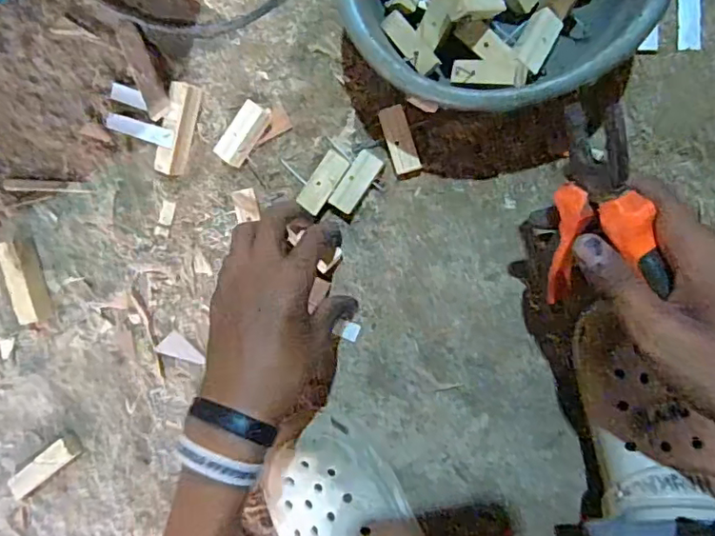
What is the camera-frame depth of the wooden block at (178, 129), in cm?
47.1
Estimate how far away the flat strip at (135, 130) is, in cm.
48.2
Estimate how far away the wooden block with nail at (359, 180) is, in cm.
44.9
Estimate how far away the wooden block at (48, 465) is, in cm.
52.8
